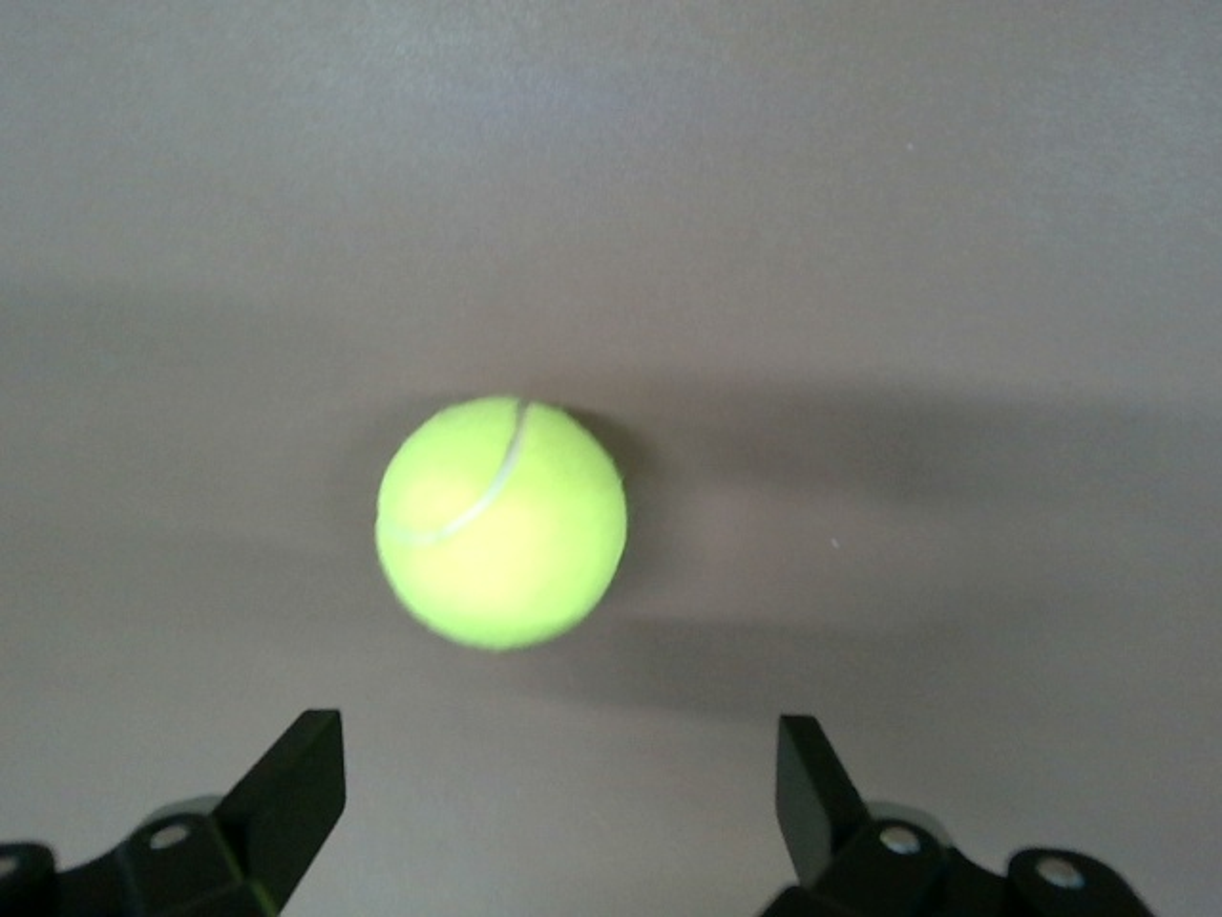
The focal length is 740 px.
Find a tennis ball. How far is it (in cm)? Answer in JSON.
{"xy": [503, 511], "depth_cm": 14.9}
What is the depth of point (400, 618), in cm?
22.7
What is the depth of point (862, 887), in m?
0.10
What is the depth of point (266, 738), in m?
0.25
